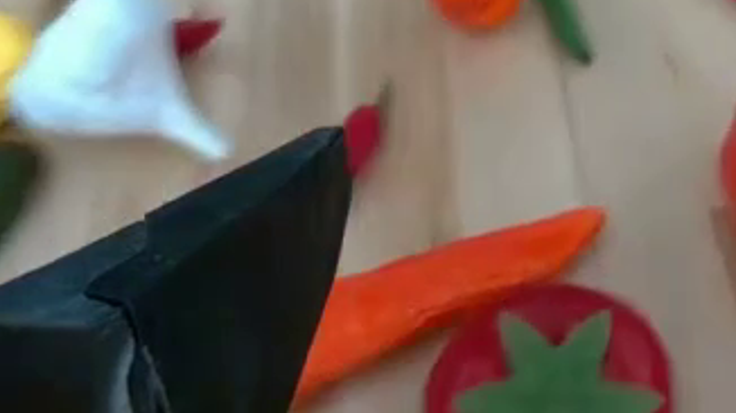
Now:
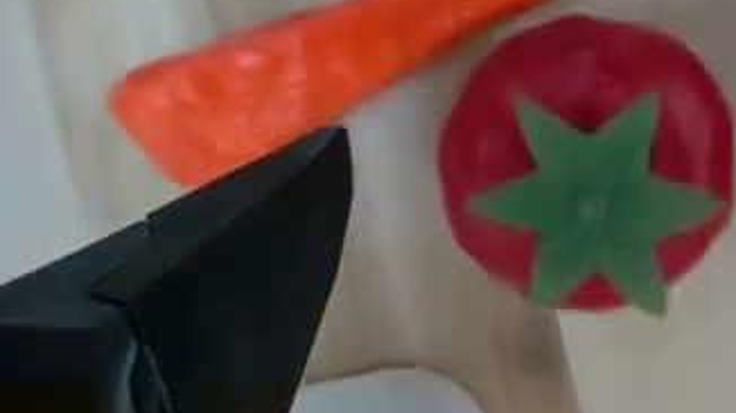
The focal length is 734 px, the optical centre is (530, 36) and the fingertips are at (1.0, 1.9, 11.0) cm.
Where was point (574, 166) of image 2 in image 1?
[544, 373]
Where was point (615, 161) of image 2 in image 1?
[576, 369]
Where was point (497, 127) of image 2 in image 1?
[481, 351]
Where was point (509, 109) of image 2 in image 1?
[494, 328]
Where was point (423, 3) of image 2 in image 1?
[425, 281]
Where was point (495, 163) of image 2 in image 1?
[479, 376]
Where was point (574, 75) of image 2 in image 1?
[546, 307]
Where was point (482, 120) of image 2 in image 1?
[468, 349]
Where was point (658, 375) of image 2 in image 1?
out of view
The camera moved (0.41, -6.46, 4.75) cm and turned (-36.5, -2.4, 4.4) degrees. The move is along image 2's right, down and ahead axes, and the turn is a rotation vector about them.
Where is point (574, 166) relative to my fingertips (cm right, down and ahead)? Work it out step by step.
In image 1: (544, 373)
Lens distortion: small
With the camera's turn undone = (544, 373) rotated by (36.5, 2.4, -4.4) degrees = (580, -120)
Parallax in y = -120 − 166 = -286 px
Pixels from centre = -120 − 36 = -156 px
Depth = (focal length × move down − pixels from centre × move ahead) ÷ parallax = (734 × (-6.46) − (-156) × 4.75) ÷ (-286) = (-4741.64 − (-741)) ÷ (-286) = -4000.64 ÷ (-286) = 14.0 cm
Right of the camera = (x − centre x) × depth ÷ focal length = (574 − 530) × 14.0 ÷ 734 = 0.8 cm
Down from the camera = (y − centre y) × depth ÷ focal length = (166 − 36) × 14.0 ÷ 734 = 2.5 cm
Offset = (right, down, depth) − fingertips = (0.8, 2.5, 14.0) − (1.0, 1.9, 11.0) = (-0.2, 0.6, 3.0) cm
Between the fingers? no
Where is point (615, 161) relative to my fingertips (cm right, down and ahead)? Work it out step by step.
In image 1: (576, 369)
Lens distortion: small
With the camera's turn undone = (576, 369) rotated by (36.5, 2.4, -4.4) degrees = (610, -126)
Parallax in y = -126 − 161 = -287 px
Pixels from centre = -126 − 36 = -162 px
Depth = (focal length × move down − pixels from centre × move ahead) ÷ parallax = (734 × (-6.46) − (-162) × 4.75) ÷ (-287) = (-4741.64 − (-769.5)) ÷ (-287) = -3972.14 ÷ (-287) = 13.8 cm
Right of the camera = (x − centre x) × depth ÷ focal length = (615 − 530) × 13.8 ÷ 734 = 1.6 cm
Down from the camera = (y − centre y) × depth ÷ focal length = (161 − 36) × 13.8 ÷ 734 = 2.4 cm
Offset = (right, down, depth) − fingertips = (1.6, 2.4, 13.8) − (1.0, 1.9, 11.0) = (0.6, 0.5, 2.8) cm
Between the fingers? no
